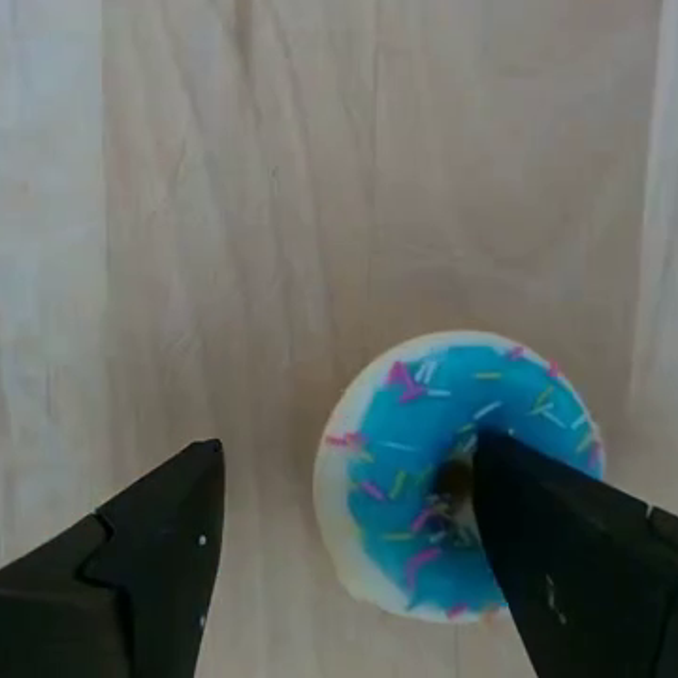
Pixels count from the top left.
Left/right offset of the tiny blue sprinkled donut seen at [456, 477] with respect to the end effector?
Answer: 19 millimetres right
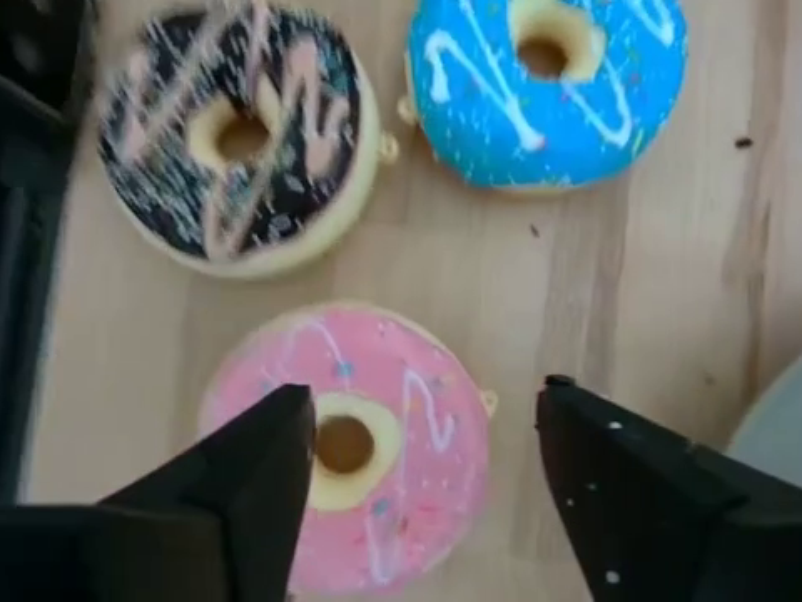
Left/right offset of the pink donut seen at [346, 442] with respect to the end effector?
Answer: 18 millimetres left
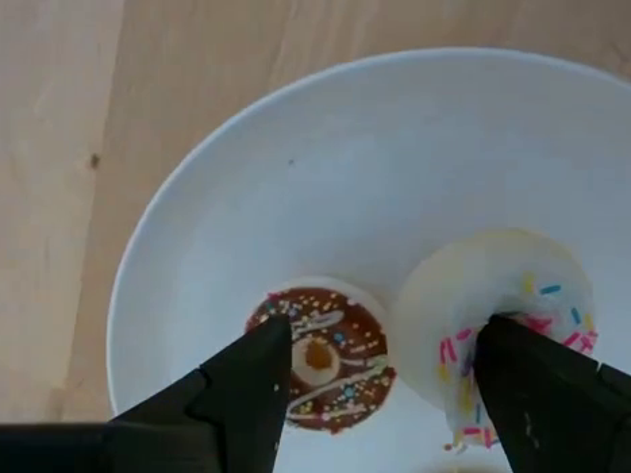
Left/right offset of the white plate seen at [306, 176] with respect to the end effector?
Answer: 20 millimetres left
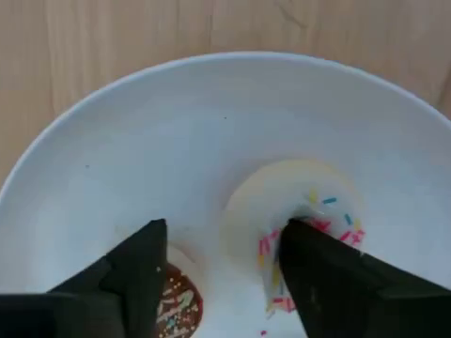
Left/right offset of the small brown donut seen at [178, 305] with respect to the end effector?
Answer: 15 millimetres left
